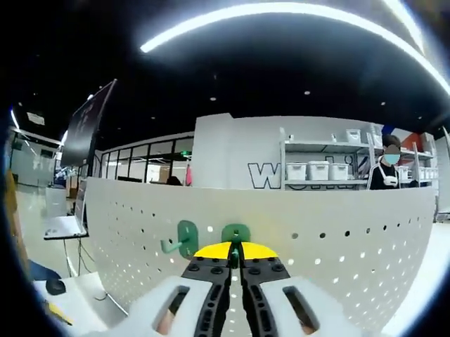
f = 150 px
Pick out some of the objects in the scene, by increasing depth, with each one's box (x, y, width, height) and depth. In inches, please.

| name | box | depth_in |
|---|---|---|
| white storage bin | [329, 164, 20, 16] | 66.6 |
| white storage bin | [344, 129, 17, 15] | 68.1 |
| white storage bin | [307, 161, 23, 19] | 70.2 |
| white storage bin | [286, 163, 21, 17] | 73.7 |
| metal storage shelf | [285, 140, 84, 14] | 80.6 |

